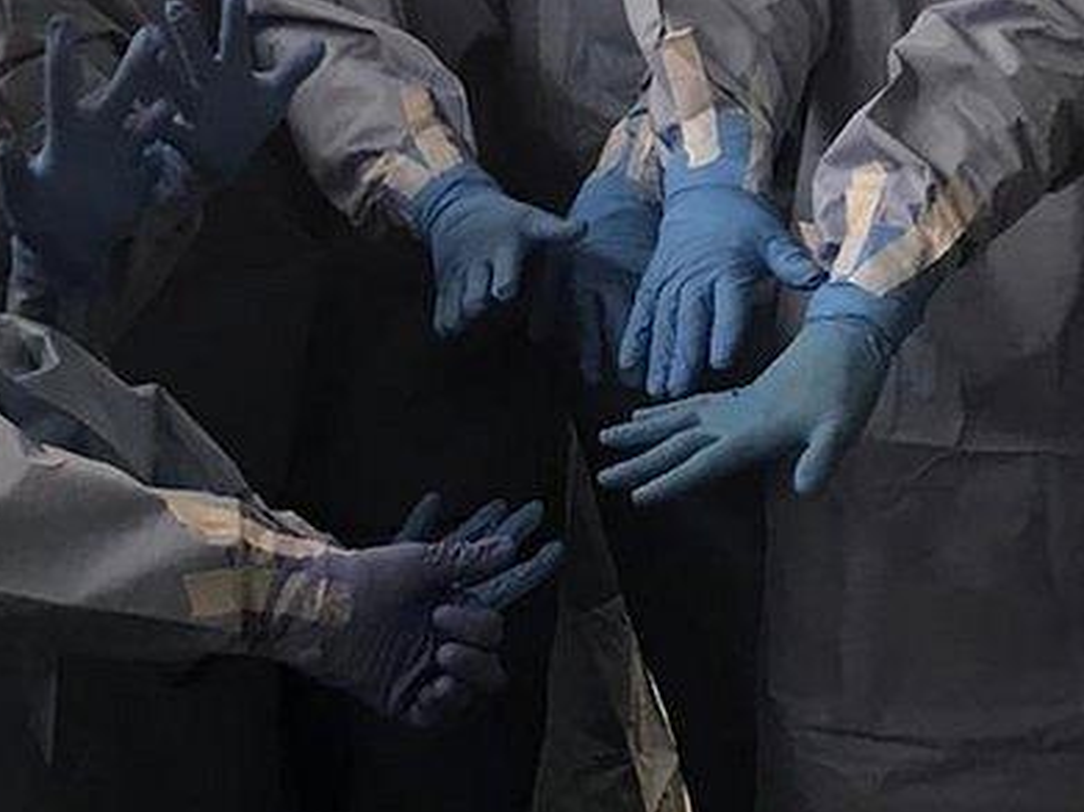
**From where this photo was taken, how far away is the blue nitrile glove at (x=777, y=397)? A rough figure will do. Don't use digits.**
One hundred eighty centimetres.

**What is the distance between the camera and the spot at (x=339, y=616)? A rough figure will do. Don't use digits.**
One hundred ninety-four centimetres.

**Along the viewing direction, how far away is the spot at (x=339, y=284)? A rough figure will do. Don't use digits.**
Two hundred forty-one centimetres.

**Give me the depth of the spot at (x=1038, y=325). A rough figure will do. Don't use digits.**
Two hundred centimetres.

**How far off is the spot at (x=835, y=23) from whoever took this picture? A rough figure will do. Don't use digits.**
Two hundred six centimetres.

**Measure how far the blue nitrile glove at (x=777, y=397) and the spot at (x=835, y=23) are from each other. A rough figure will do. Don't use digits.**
Thirty-five centimetres.

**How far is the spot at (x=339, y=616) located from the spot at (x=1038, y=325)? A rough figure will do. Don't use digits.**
Forty-seven centimetres.

